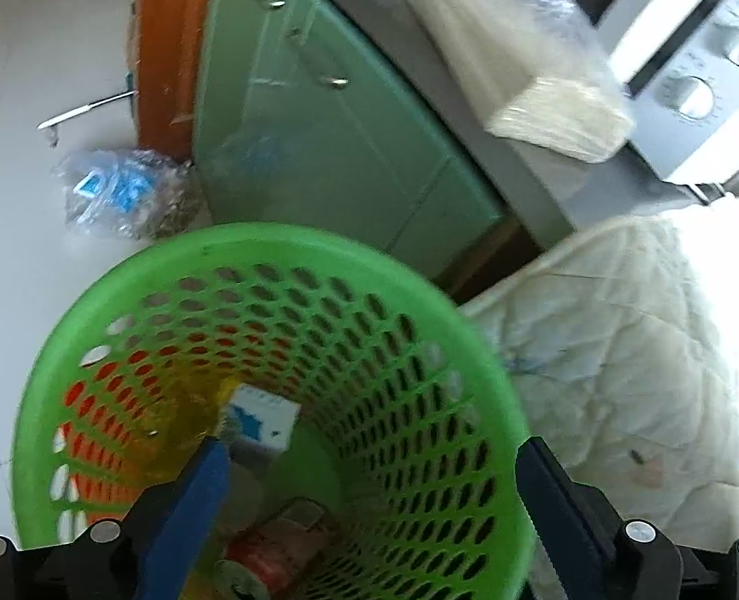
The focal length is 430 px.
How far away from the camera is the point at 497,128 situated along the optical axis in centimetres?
26.0

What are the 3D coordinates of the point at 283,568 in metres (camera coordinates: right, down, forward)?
(-0.065, 0.196, 0.269)

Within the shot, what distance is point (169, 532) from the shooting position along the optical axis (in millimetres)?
71

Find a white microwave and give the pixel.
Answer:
(671, 8)

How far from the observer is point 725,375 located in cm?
23.1

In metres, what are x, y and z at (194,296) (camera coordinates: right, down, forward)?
(-0.101, -0.003, 0.236)

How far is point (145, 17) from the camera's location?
0.66 meters

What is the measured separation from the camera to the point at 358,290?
0.26 m

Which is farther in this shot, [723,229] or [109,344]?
[723,229]

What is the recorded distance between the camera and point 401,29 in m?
0.32

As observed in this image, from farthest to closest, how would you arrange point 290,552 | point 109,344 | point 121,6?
point 121,6 > point 290,552 > point 109,344

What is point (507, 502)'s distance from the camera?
0.21 meters

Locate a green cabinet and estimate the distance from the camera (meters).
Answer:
[300,107], 0.492 meters

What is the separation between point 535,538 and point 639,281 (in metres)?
0.16

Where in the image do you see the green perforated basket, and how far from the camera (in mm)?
(440, 366), 258 mm

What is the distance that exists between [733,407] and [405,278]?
0.841 feet

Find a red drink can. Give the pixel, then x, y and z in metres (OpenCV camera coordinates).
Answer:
[275, 566], at (-0.070, 0.193, 0.267)

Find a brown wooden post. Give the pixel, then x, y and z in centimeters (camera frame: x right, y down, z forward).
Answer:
(173, 15), at (-40.4, -59.7, 68.8)

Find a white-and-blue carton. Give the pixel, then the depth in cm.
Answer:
(257, 426), 30.3 cm

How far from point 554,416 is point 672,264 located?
14.5 centimetres

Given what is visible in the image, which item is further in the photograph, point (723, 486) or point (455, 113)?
point (455, 113)

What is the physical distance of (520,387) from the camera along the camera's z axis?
288 mm

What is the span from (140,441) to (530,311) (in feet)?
0.94
